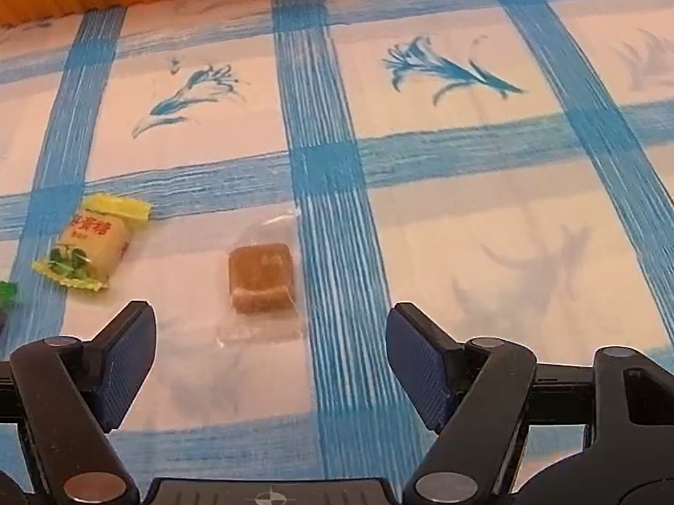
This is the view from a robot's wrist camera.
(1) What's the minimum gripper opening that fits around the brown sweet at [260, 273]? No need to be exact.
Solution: 2 cm
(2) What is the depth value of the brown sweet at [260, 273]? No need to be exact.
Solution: 19 cm
